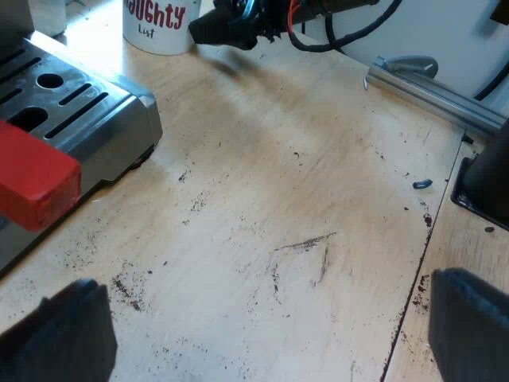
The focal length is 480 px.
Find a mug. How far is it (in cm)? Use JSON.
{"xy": [159, 29], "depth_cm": 50.0}
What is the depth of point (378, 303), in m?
0.379
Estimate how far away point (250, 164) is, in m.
0.445
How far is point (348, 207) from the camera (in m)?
0.441
